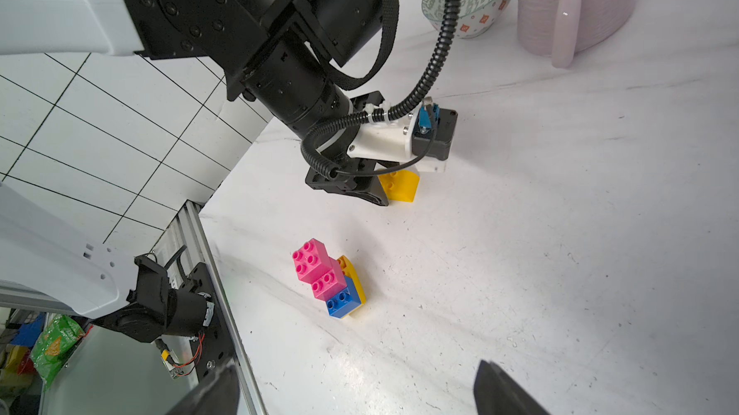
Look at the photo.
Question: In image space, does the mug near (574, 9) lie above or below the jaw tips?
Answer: The mug near (574, 9) appears above the jaw tips in the photo.

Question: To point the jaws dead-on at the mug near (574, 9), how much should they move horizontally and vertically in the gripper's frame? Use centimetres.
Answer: It's 19.2cm right and 13.5cm up in the gripper's frame.

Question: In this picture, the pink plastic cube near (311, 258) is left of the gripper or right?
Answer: Pretty sure it's left.

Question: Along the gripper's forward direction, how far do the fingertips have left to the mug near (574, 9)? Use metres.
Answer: Approx. 0.237m.

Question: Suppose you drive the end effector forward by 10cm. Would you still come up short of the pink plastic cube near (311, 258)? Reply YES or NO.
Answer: YES.

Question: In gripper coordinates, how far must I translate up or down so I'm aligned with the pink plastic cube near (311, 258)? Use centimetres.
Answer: You'd move 7.1cm down.

